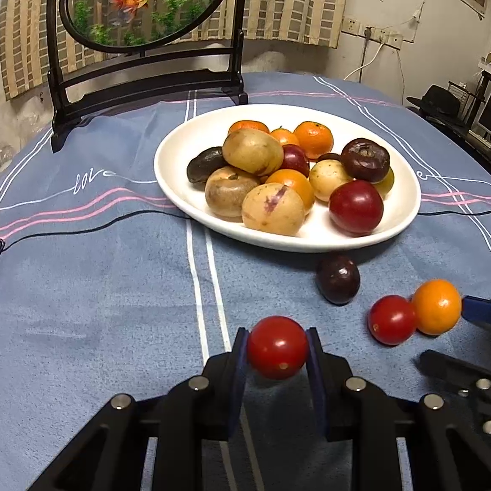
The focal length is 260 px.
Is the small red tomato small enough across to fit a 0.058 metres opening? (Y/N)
Y.
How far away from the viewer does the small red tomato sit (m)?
Around 0.099 metres.
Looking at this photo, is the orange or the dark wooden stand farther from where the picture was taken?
The dark wooden stand.
